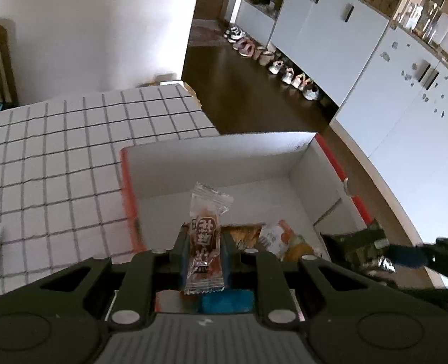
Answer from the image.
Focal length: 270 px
How far off is the red box at (x=225, y=151) from whoever took this picture? No need to be exact. 346 mm
Camera distance of the spot at pixel (x=361, y=176)? No need to be exact. 1725 mm
I'd like the distance from the camera to the spot at pixel (x=202, y=0). No need to be exact. 2398 mm
Of the spot at pixel (x=338, y=74) and the checked tablecloth at (x=28, y=158), which one is farther from the camera? The spot at pixel (x=338, y=74)
How far back from the lens is the spot at pixel (x=355, y=11)? No need to be exact. 1418 mm
I'm trying to figure out if the spot at pixel (x=230, y=191) or the spot at pixel (x=137, y=99) is closer to the camera. Which? The spot at pixel (x=230, y=191)
